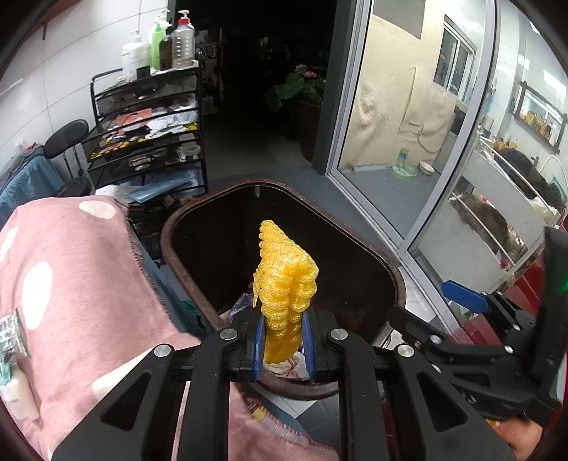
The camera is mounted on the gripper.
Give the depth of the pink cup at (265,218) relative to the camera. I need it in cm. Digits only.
Not in this picture.
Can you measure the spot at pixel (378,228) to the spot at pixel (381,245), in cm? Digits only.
12.1
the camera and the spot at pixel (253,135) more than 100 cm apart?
Yes.
